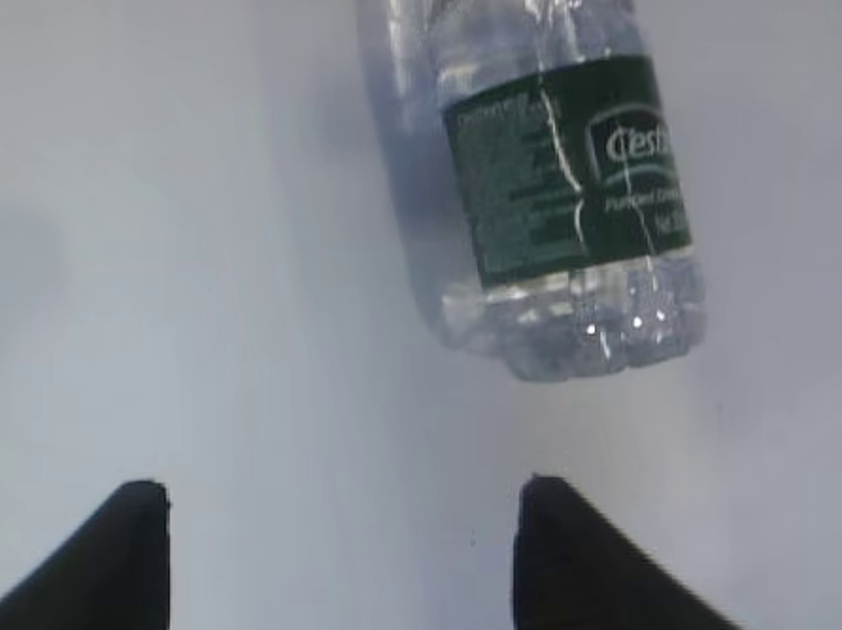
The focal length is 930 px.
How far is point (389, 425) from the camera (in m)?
0.294
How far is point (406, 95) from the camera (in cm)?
29.6
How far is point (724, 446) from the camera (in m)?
0.302
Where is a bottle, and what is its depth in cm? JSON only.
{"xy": [548, 100], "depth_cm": 24.1}
